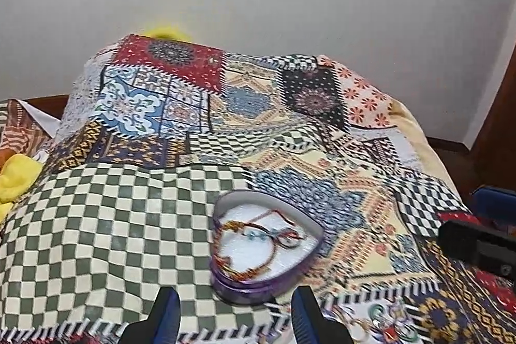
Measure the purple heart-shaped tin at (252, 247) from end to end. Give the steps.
Physical size ≈ 8.8 cm
Opposite edges: (211, 247), (319, 249)
Size in the image = sqrt((319 - 211)^2 + (249 - 247)^2) = 108 px
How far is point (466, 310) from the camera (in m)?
0.238
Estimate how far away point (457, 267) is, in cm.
30.3
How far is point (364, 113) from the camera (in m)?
0.673
